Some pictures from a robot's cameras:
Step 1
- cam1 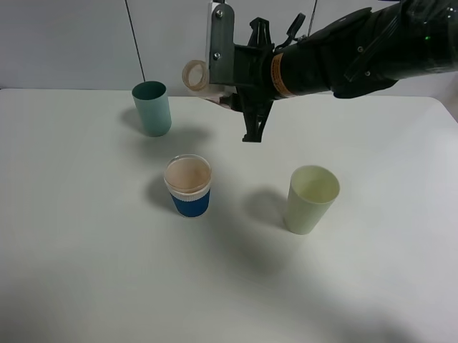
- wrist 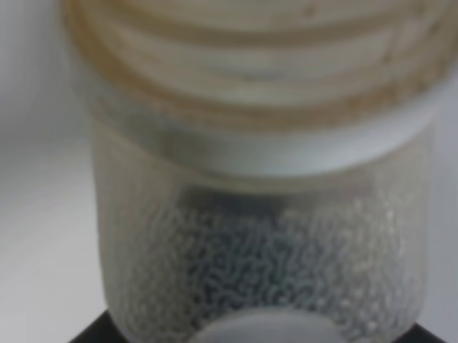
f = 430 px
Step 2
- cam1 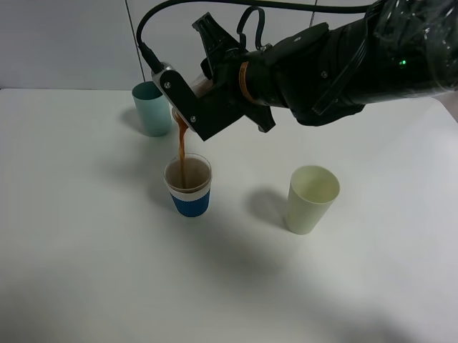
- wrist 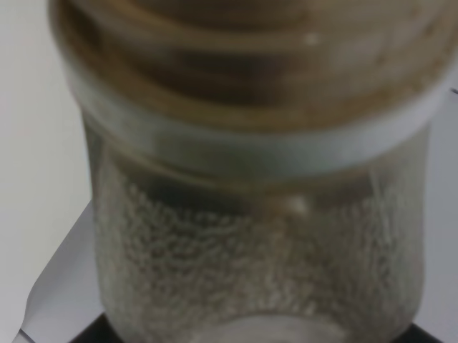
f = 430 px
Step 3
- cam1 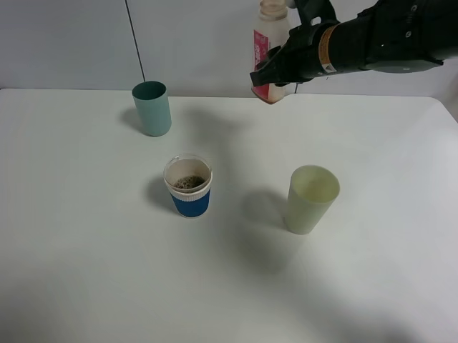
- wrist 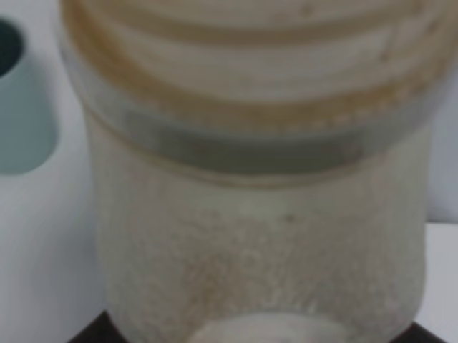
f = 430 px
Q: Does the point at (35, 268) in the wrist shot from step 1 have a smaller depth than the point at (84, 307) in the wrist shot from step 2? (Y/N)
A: Y
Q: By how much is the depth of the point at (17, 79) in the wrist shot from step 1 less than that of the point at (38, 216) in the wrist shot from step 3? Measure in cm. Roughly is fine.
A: 8 centimetres
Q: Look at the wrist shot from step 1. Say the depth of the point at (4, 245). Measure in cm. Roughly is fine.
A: 19 centimetres
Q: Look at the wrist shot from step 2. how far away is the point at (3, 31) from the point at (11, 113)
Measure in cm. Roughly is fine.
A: 4 centimetres
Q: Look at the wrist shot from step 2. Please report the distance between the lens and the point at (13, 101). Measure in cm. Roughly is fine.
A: 19 centimetres
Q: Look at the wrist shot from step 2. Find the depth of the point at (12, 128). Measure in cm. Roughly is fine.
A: 20 centimetres
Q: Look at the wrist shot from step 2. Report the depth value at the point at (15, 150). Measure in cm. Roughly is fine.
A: 21 centimetres
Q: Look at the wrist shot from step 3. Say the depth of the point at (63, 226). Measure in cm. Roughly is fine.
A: 27 centimetres
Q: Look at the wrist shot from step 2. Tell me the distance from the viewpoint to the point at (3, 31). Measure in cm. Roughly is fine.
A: 17 centimetres
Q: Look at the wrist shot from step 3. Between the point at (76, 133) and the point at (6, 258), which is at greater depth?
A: The point at (76, 133)
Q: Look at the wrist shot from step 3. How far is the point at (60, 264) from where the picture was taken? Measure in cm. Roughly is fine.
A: 26 centimetres
